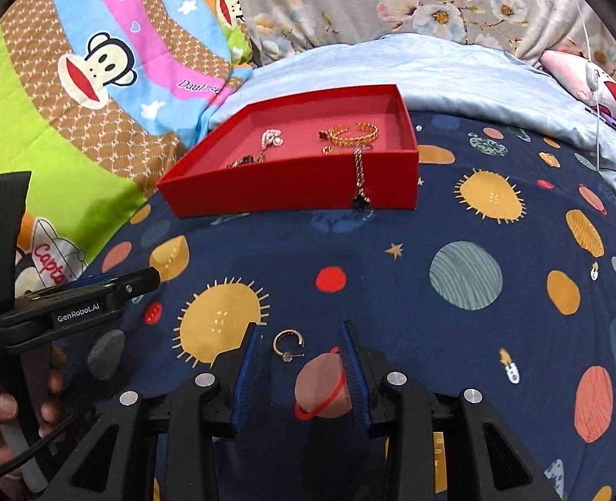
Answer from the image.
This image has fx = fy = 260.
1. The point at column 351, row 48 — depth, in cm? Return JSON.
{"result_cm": 78}
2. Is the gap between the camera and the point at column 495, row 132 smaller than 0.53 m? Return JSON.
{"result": true}
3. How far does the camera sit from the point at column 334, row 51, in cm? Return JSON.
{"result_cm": 79}
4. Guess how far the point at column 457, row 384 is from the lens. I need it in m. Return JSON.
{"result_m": 0.10}
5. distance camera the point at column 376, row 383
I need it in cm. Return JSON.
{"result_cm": 8}
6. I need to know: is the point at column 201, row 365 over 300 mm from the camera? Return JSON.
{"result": false}
